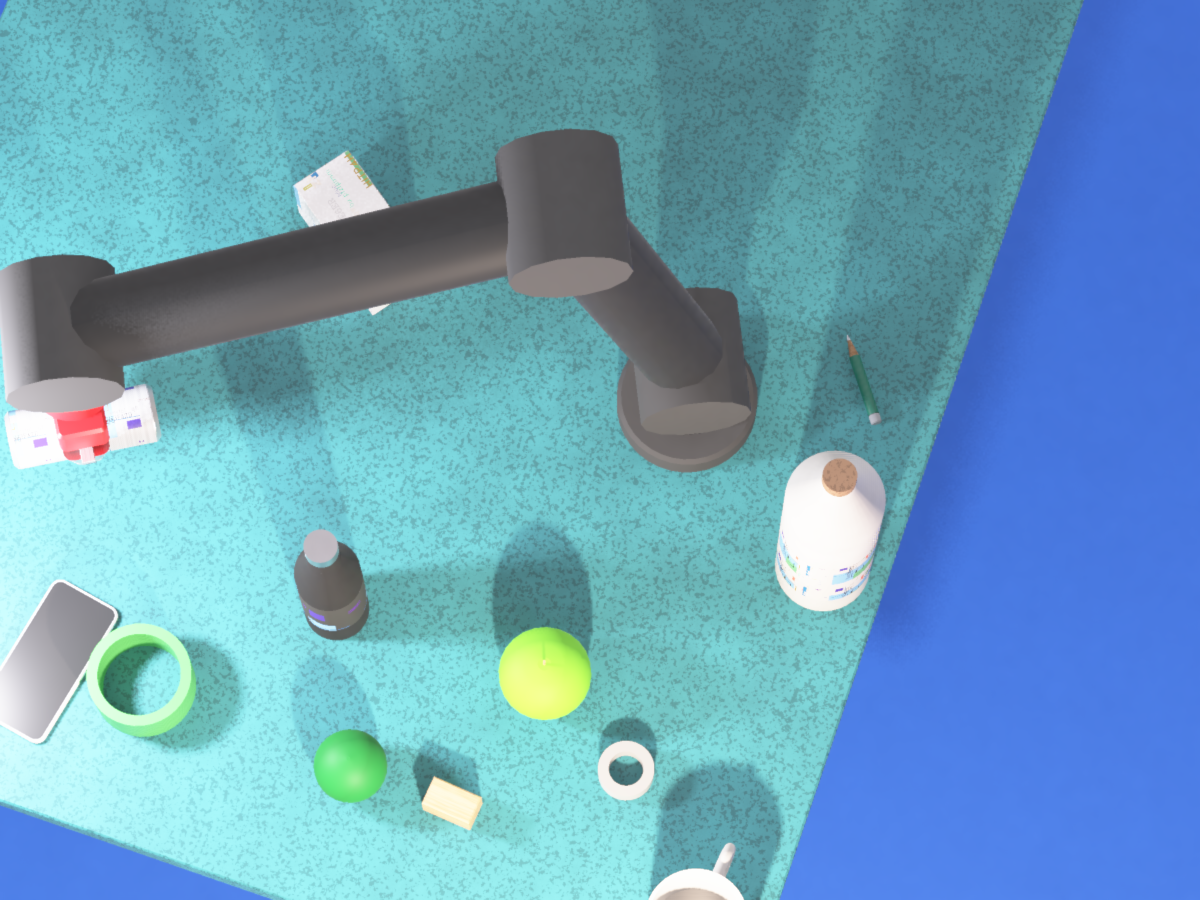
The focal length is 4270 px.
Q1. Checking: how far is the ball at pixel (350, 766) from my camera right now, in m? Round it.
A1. 3.8 metres.

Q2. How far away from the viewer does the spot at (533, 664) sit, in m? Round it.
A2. 3.8 metres.

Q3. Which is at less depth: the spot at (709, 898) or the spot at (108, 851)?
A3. The spot at (709, 898).

